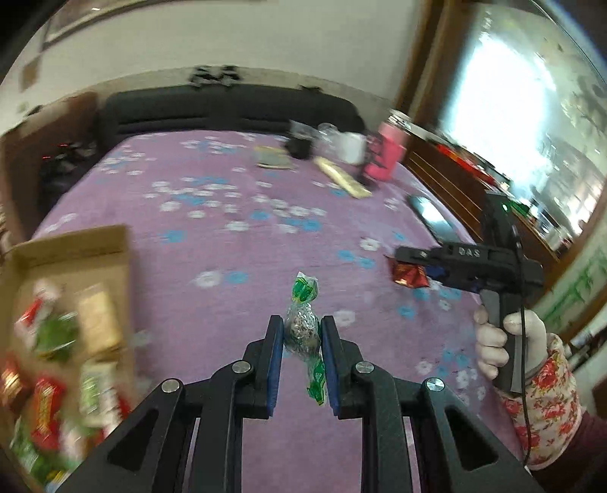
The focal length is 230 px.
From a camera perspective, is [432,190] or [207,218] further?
[432,190]

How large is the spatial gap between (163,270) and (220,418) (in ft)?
0.720

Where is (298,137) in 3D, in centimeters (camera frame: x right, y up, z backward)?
(-0.3, 29.1, -49.3)

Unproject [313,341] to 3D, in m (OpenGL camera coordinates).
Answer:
(0.007, -0.039, -0.107)

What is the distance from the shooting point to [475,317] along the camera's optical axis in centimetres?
19.1

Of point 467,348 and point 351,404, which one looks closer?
point 351,404

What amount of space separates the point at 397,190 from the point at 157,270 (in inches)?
20.63

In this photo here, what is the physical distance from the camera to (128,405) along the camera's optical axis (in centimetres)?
12.1

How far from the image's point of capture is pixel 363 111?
1.526 m

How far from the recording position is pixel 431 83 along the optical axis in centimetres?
96.8

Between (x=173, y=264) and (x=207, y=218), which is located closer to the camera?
(x=173, y=264)

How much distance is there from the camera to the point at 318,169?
1.646 feet

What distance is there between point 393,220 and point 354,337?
0.272 meters

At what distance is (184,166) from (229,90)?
1116mm

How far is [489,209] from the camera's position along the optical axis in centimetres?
19.2

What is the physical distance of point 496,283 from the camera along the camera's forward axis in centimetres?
17.4

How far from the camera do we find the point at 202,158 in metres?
0.436
